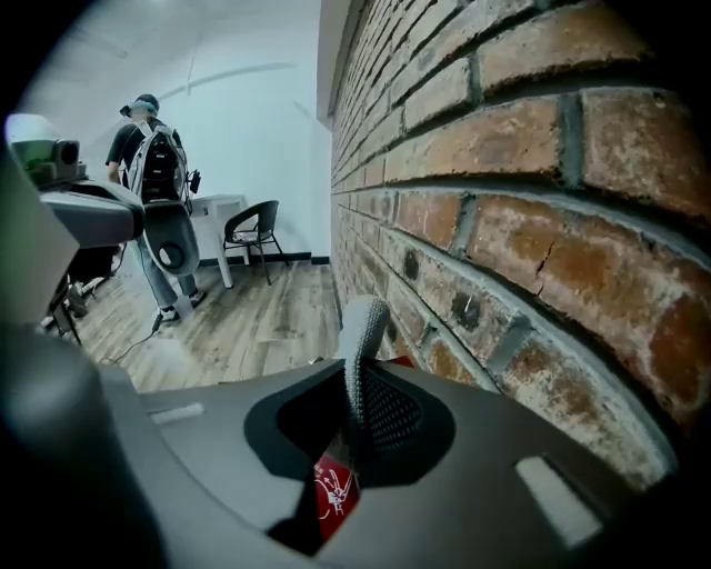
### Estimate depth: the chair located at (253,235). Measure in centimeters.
128.6 centimeters

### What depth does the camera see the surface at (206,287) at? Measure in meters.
1.259 meters

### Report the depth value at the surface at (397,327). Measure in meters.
0.234 meters

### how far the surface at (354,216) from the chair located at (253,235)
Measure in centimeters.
119.9 centimeters

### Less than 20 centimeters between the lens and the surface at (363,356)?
yes

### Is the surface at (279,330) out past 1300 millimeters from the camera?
no

